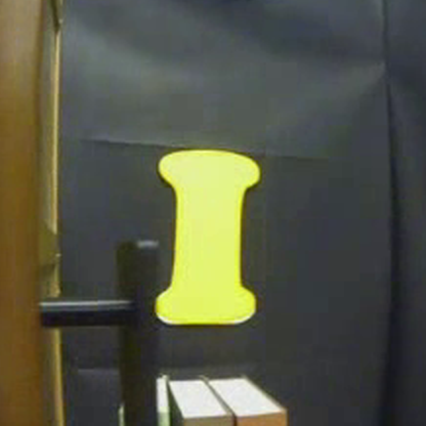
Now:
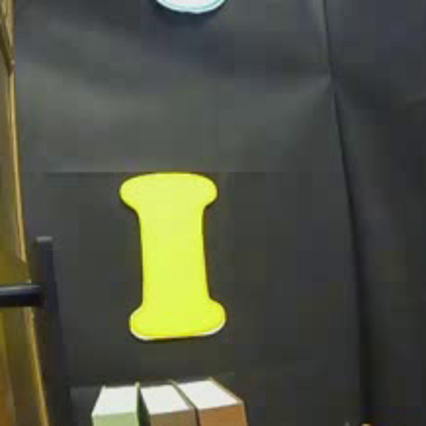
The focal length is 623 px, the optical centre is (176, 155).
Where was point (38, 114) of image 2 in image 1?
[80, 77]
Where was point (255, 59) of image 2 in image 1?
[309, 40]
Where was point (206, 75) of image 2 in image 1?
[257, 52]
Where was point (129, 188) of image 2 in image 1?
[170, 163]
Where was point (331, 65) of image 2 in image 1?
[387, 54]
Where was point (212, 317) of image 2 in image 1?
[240, 305]
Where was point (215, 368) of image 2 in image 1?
[239, 360]
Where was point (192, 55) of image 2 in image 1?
[245, 30]
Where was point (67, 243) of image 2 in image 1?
[107, 220]
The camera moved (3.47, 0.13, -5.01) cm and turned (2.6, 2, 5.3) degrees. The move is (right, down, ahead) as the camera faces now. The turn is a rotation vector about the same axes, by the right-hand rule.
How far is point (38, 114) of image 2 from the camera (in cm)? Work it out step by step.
Match in image 1: (80, 77)
Lens distortion: too large to triangulate
Depth ≈ 111.0 cm
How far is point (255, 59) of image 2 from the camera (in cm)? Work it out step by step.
Match in image 1: (309, 40)
Lens distortion: too large to triangulate
Depth ≈ 123.9 cm
